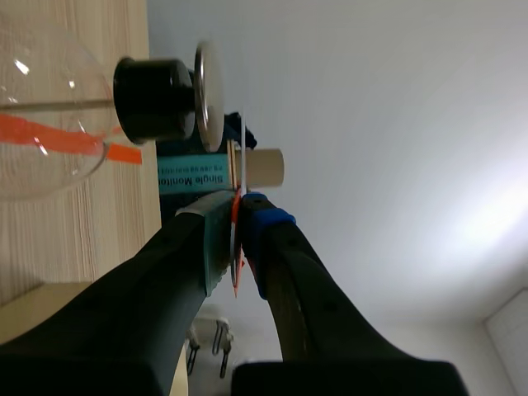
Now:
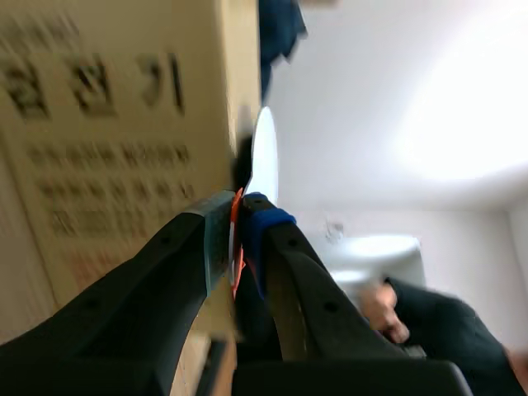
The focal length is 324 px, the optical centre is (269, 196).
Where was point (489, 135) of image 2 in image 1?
[447, 256]
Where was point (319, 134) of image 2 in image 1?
hidden
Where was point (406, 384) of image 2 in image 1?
on the gripper
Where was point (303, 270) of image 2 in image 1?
on the gripper
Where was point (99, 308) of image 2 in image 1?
on the gripper
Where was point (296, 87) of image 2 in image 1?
hidden
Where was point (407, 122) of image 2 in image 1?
[370, 248]
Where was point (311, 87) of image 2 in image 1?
hidden
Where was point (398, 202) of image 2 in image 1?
[376, 321]
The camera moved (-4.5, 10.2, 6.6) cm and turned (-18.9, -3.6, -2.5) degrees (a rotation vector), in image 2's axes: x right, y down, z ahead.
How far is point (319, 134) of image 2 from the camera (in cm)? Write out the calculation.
Same point in image 1: hidden, so can't triangulate
Depth by eye ≈ 160.6 cm
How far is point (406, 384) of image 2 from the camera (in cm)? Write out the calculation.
Same point in image 1: it moves with the camera, so can't triangulate
Depth by eye ≈ 4.2 cm
